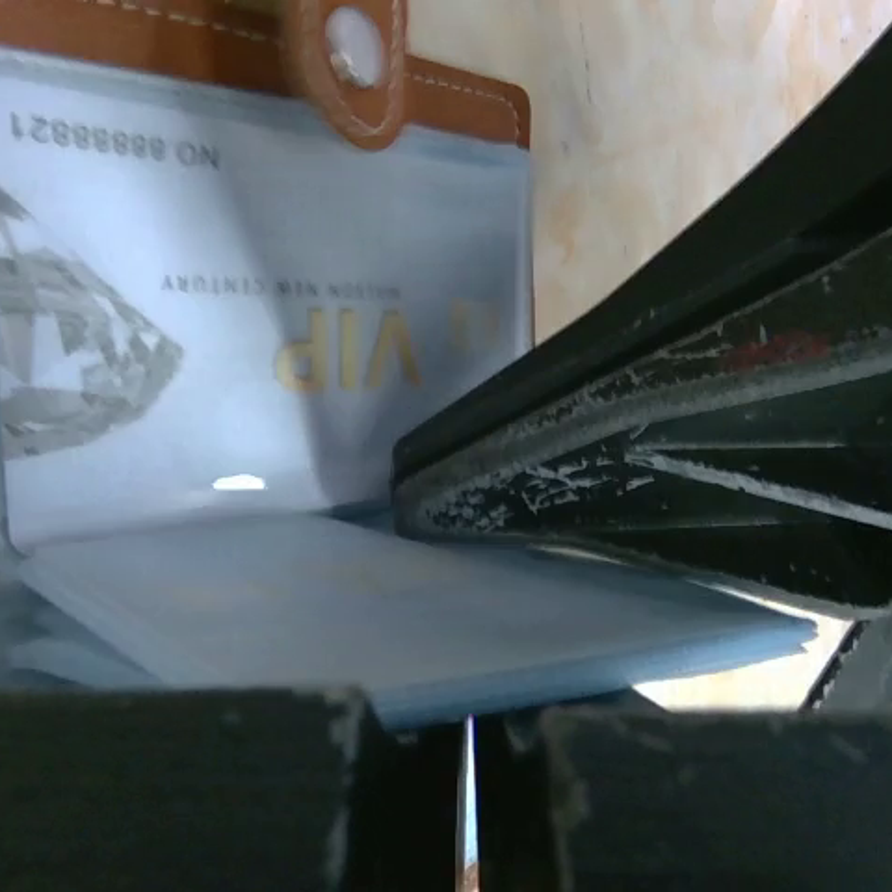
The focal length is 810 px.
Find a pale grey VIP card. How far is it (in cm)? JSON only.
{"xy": [238, 288], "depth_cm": 11.1}
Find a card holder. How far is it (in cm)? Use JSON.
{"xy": [196, 41], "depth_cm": 10.5}
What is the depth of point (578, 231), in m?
0.17
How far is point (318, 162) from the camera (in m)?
0.12
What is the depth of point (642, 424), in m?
0.10
